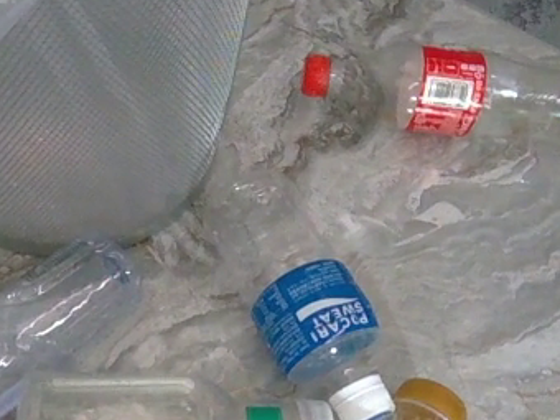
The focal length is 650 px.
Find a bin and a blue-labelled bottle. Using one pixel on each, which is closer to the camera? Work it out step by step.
Bin: pixel (83, 84), depth ~ 29.6 cm
Blue-labelled bottle: pixel (317, 318), depth ~ 34.6 cm
Comparison: 29.6 < 34.6
Closer to the camera: bin
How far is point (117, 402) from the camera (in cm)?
32.8
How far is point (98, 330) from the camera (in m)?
0.386
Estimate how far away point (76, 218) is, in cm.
39.3
